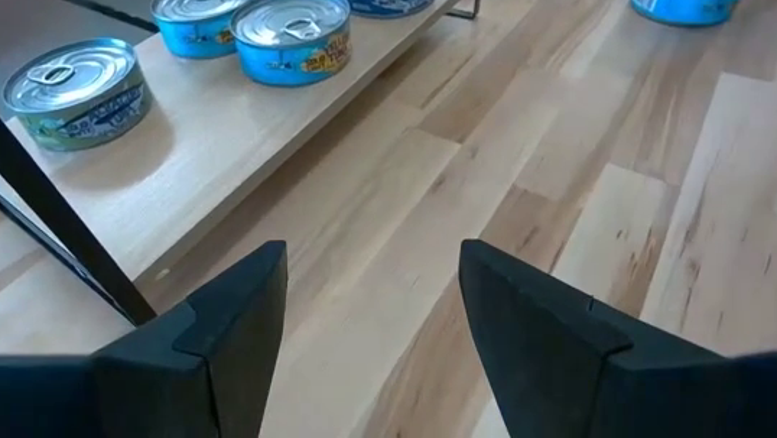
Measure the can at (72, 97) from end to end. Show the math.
Actual size: about 7.6 cm
Edge pixels: (19, 117), (141, 73)
Size in the image = sqrt((141 - 19)^2 + (117 - 73)^2) = 130 px
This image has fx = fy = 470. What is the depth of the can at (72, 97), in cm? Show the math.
Distance = focal length * actual size / size in the image = 470 * 7.6 / 130 = 27.5 cm
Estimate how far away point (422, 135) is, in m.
0.343
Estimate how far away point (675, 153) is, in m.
0.306
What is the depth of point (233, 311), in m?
0.070
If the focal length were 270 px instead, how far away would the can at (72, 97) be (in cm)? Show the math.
Distance = focal length * actual size / size in the image = 270 * 7.6 / 130 = 15.8 cm
